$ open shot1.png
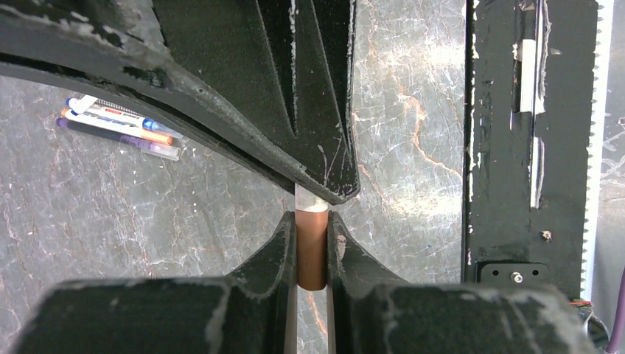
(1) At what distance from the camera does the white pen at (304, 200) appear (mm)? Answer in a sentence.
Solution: The z-distance from the camera to the white pen at (304, 200) is 116 mm.
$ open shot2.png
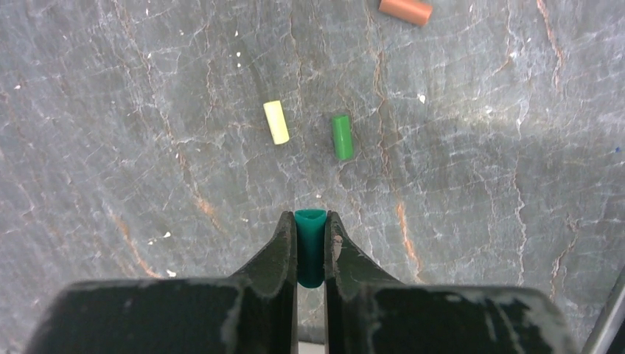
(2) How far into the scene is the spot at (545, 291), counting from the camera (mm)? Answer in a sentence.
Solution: The range from the camera to the spot at (545, 291) is 252 mm.
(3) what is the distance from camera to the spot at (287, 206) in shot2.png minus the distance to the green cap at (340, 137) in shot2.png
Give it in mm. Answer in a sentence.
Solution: From the camera, the spot at (287, 206) in shot2.png is more distant than the green cap at (340, 137) in shot2.png by 41 mm.
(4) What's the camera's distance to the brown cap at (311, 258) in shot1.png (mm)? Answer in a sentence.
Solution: The z-distance from the camera to the brown cap at (311, 258) in shot1.png is 118 mm.
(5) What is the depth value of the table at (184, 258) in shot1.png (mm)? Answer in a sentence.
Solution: The distance between the lens and the table at (184, 258) in shot1.png is 364 mm.
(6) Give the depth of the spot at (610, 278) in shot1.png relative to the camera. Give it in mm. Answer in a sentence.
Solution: The camera's distance to the spot at (610, 278) in shot1.png comes out to 329 mm.
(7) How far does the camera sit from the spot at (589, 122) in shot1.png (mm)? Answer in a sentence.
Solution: The camera is separated from the spot at (589, 122) in shot1.png by 311 mm.
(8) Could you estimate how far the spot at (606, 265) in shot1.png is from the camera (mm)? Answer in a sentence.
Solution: The camera sees the spot at (606, 265) in shot1.png at a depth of 327 mm.
